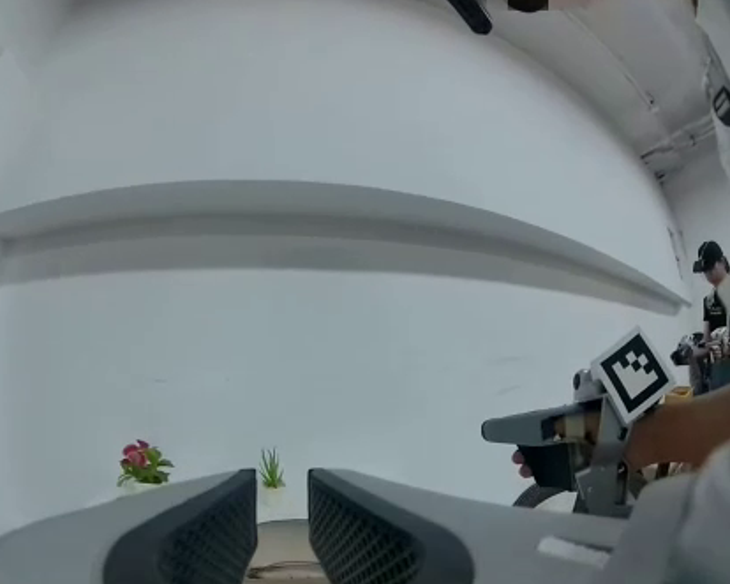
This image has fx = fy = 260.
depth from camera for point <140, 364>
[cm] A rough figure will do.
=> 48cm
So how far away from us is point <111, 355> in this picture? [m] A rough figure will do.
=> 0.45m
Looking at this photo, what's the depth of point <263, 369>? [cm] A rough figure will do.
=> 60cm
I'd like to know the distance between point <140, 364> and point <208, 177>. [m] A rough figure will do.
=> 0.48m
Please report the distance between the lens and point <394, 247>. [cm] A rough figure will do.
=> 84cm
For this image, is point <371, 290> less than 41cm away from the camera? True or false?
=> False
